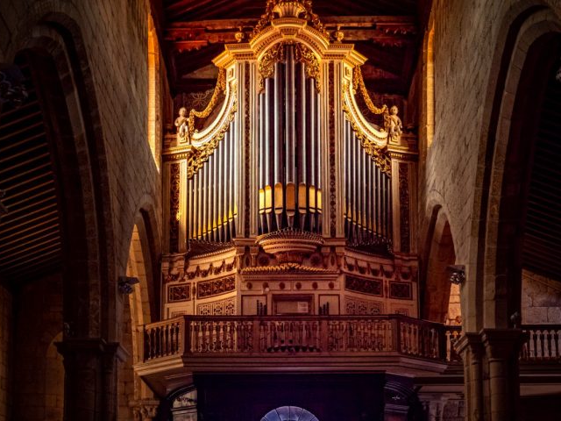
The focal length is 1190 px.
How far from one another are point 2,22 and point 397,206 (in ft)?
42.1

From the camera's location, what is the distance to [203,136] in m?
22.9

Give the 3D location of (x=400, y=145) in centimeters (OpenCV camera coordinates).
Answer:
(230, -126, 2291)

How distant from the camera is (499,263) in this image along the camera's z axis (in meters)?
16.6

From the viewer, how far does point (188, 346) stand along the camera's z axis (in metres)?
20.2

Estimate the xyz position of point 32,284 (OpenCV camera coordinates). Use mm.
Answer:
(-4593, 1374, 22109)

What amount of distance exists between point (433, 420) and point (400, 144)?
17.3 ft

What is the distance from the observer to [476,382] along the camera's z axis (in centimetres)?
1686

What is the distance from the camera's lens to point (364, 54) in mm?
24630

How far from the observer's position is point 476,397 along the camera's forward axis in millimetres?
16841

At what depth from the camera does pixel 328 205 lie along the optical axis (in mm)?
21979

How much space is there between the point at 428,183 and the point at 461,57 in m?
3.82

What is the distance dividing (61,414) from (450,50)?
9.57 meters

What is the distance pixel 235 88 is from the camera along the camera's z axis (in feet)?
75.2

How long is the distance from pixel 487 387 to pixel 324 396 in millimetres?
4806

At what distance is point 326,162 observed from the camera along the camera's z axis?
2221cm

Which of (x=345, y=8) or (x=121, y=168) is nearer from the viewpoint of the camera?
(x=121, y=168)

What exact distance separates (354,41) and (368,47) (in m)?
0.53

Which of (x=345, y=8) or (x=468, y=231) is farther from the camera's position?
(x=345, y=8)

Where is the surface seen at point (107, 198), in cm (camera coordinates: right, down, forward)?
(-240, -16, 1650)
